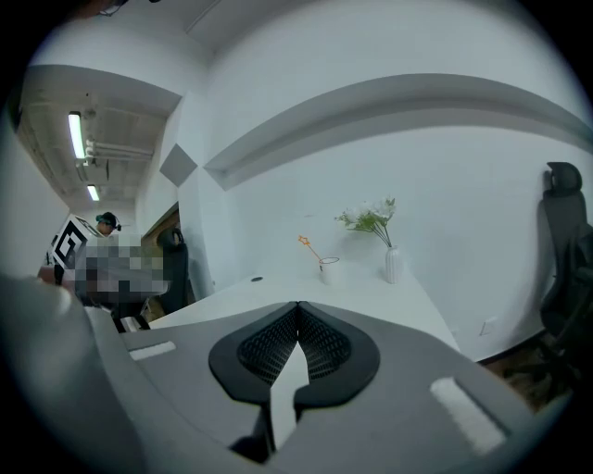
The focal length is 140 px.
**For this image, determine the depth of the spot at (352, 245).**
Its depth is about 56.3 centimetres.

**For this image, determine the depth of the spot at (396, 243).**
Its depth is about 48.5 centimetres.

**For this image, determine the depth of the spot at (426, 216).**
Its depth is about 42.3 centimetres.

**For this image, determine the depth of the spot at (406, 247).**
Its depth is about 46.8 centimetres.

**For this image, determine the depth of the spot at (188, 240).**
Its depth is about 83.7 centimetres.

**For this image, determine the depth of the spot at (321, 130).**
Its depth is about 56.3 centimetres.

